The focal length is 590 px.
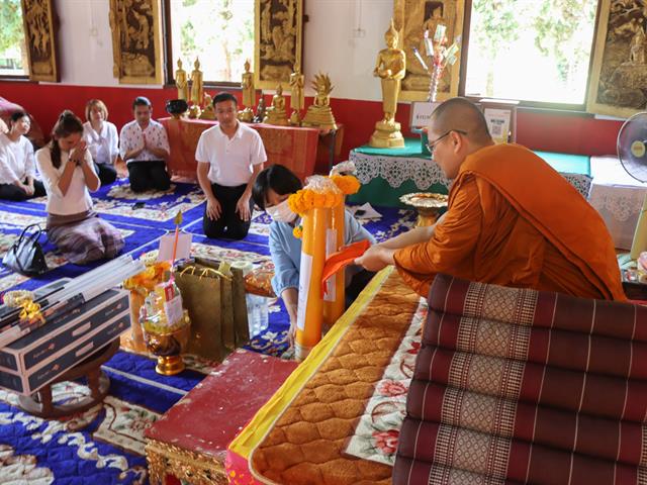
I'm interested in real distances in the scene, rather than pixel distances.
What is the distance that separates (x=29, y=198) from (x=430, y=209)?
3926 millimetres

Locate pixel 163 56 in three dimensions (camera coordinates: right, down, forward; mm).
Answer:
(-1974, -2298, 7230)

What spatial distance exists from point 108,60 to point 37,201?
2838mm

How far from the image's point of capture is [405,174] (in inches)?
214

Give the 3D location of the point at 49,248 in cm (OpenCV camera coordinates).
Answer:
(-204, 4, 435)

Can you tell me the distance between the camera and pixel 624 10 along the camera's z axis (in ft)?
16.7

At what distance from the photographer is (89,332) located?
2.41m

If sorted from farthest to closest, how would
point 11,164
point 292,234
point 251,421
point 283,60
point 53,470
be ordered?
point 283,60, point 11,164, point 292,234, point 53,470, point 251,421

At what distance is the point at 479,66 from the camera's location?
20.0ft

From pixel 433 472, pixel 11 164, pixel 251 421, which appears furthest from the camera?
pixel 11 164

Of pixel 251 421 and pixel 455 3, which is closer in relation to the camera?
pixel 251 421

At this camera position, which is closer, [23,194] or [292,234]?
[292,234]

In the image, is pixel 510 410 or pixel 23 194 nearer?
pixel 510 410

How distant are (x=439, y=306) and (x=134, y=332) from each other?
1.99m

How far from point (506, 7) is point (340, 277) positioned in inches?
184

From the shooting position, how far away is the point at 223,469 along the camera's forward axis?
5.28 feet

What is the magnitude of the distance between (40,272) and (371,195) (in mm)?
3013

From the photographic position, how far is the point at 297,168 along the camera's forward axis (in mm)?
5887

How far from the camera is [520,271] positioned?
1.69 meters

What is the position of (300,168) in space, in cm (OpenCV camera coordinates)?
(-23, -75, 589)

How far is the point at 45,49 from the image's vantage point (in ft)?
25.8

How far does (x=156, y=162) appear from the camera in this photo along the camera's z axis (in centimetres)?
602

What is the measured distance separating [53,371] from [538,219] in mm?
1849
